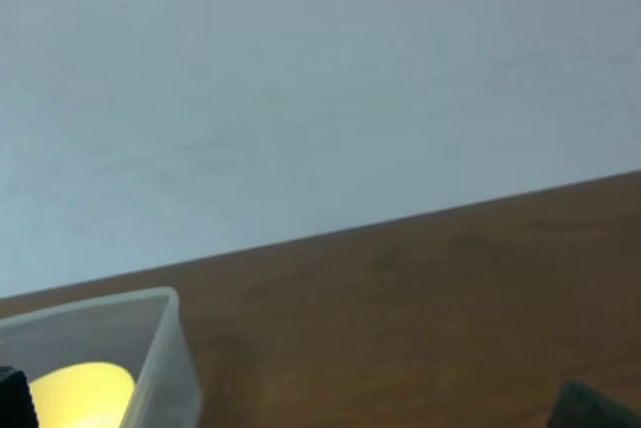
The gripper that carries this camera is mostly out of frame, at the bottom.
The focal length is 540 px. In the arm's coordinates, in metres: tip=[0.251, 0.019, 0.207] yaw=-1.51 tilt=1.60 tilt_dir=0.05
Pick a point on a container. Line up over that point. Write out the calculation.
Container: pixel (159, 375)
Spot straight below the gripper: below the picture
Gap right in the picture ~ -0.124 m
Gap up in the picture ~ 0.203 m
Picture right, in the arm's axes = (cos(yaw), sin(yaw)) = (cos(-1.51), sin(-1.51)) = (0.061, -0.998)
Picture up, in the arm's axes = (-sin(yaw), cos(yaw)) = (0.998, 0.061)
Move = gap right * picture right + gap up * picture up = -0.124 * (0.061, -0.998) + 0.203 * (0.998, 0.061) = (0.195, 0.136) m
Target = tip + move = (0.251, 0.019) + (0.195, 0.136) = (0.446, 0.155) m
Length of the move = sqrt(0.195**2 + 0.136**2) = 0.238 m
Lined up before the move (within 0.02 m)? 0.238 >= 0.02, so no
